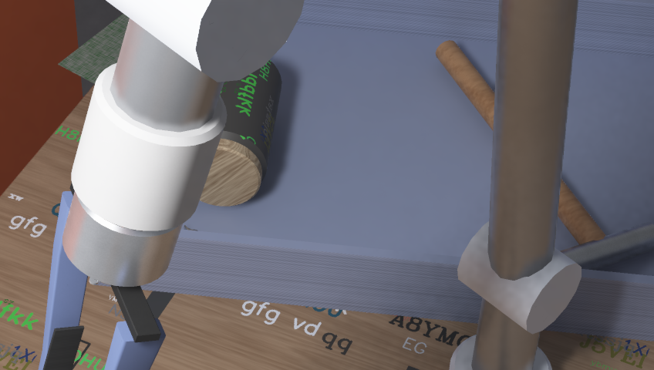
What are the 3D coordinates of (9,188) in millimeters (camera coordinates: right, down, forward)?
(-304, 3, 1557)

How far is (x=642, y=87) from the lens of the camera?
5.551 feet

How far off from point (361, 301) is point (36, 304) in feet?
0.954

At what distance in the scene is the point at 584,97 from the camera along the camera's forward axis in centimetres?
167.7

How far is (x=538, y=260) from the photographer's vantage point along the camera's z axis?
1.245 meters

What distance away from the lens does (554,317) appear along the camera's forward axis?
4.263 ft

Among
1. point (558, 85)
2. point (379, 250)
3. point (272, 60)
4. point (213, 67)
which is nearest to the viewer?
point (213, 67)

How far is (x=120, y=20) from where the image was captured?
174.0 centimetres

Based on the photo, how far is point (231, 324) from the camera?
4.751 feet

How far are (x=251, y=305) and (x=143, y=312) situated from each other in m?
0.646

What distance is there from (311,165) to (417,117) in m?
0.129

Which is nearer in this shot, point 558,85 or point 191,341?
point 558,85

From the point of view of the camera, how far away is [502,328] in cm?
130.8

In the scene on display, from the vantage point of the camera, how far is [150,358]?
83.0cm

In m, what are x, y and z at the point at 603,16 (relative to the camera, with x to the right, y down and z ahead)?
(0.288, -0.176, 1.694)

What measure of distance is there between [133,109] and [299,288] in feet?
2.319

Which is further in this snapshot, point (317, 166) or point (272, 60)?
point (272, 60)

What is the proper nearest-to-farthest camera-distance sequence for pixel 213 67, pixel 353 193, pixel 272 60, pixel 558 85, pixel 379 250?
pixel 213 67
pixel 558 85
pixel 379 250
pixel 353 193
pixel 272 60

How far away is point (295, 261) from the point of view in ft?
4.678

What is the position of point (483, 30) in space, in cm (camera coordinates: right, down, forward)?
(16.6, -16.4, 172.2)

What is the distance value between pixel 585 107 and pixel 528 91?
0.585 m

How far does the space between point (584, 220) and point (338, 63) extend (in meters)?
0.334
